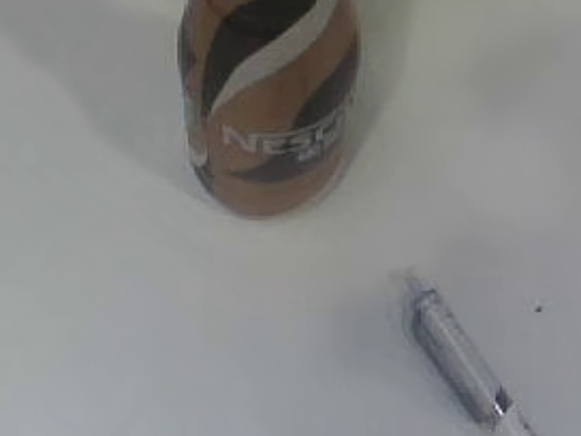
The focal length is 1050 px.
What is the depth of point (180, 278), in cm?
38.1
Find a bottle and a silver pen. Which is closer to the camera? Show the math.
Bottle: at (270, 26), depth ≈ 28.7 cm
Silver pen: at (436, 332), depth ≈ 36.8 cm
Depths: 28.7 < 36.8
Closer: bottle
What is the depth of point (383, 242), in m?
0.388
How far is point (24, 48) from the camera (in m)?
0.407
